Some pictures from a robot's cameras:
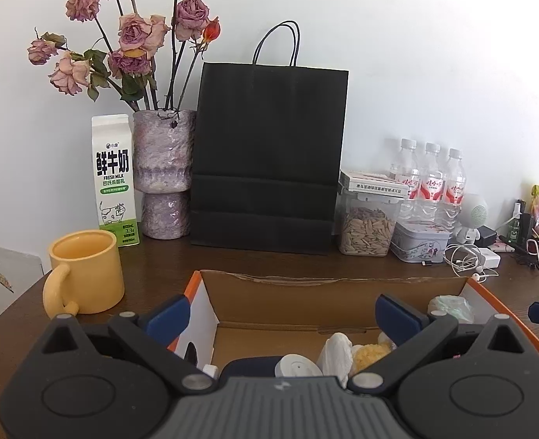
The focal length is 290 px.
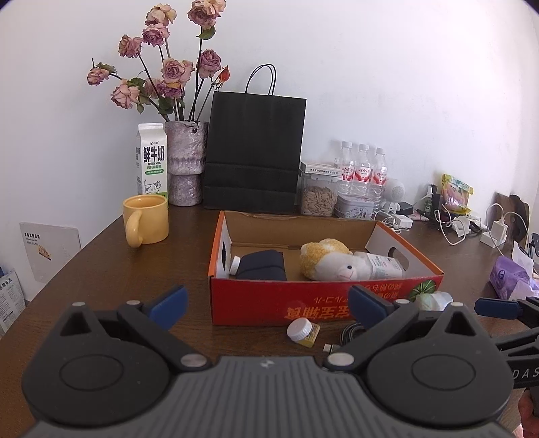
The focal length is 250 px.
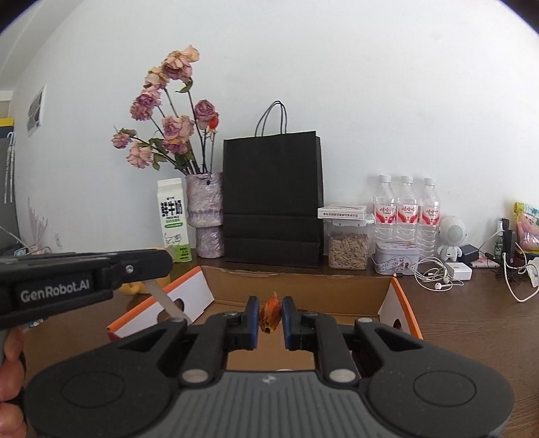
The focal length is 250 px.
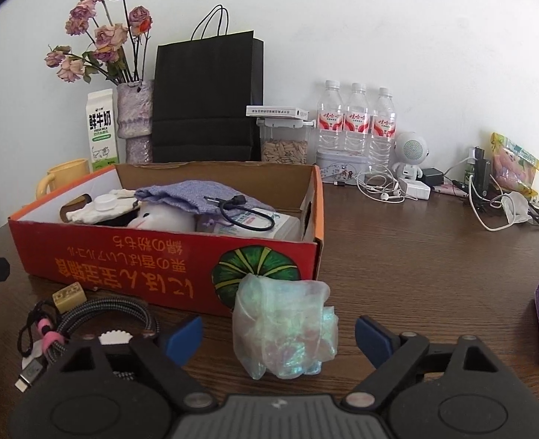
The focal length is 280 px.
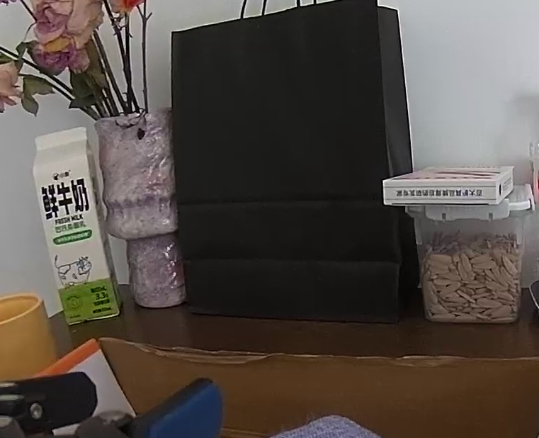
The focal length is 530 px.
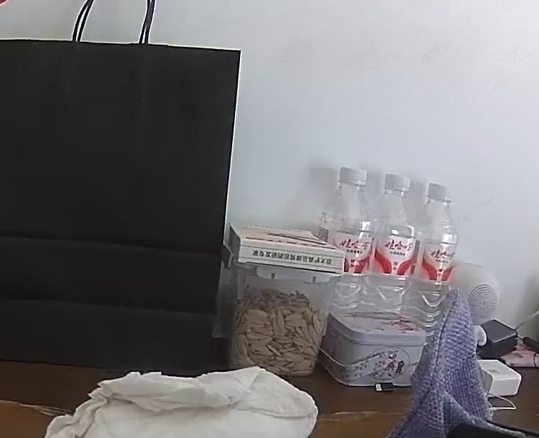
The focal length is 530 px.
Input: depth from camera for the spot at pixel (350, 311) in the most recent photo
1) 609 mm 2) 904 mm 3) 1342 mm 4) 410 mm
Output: 1
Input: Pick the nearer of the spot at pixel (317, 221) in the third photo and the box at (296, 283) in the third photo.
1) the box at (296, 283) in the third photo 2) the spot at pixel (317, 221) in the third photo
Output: 1
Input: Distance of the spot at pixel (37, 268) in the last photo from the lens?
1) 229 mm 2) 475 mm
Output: 2
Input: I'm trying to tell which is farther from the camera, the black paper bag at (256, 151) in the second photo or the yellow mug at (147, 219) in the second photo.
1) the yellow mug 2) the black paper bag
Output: 2
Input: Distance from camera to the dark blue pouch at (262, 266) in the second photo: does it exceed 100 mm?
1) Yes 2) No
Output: 1
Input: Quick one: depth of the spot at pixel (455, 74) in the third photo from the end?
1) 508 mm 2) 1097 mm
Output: 1
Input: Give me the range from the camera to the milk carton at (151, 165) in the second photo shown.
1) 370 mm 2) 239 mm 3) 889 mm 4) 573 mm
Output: 4
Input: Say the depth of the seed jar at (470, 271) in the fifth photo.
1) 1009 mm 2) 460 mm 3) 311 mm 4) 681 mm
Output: 2
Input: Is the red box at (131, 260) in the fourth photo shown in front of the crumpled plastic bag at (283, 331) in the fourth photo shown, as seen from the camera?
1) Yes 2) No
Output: 2
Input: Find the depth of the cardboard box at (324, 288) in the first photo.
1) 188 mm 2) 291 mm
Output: 2
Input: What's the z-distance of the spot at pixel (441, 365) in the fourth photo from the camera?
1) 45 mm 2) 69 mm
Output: 2
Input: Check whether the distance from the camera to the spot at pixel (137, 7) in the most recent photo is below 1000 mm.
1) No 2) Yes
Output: 2
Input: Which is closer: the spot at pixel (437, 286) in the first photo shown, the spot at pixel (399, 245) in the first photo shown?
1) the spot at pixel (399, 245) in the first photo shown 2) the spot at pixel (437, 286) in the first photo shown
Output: 2
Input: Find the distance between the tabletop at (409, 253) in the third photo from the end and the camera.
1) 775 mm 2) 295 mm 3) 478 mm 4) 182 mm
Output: 2
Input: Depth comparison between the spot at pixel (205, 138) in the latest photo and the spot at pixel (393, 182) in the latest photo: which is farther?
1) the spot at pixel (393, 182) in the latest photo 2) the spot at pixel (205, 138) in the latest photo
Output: 1
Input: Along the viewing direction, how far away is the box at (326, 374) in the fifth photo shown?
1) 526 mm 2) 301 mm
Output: 2
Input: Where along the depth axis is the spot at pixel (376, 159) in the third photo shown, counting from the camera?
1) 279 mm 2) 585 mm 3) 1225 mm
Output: 2
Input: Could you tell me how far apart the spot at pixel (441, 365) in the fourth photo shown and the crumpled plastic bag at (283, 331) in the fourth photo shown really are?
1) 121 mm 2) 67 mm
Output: 2
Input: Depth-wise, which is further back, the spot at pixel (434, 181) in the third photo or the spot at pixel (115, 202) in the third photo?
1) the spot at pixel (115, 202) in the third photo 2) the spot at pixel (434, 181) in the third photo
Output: 1
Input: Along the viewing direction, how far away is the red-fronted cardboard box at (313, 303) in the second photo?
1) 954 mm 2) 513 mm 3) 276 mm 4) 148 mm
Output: 3
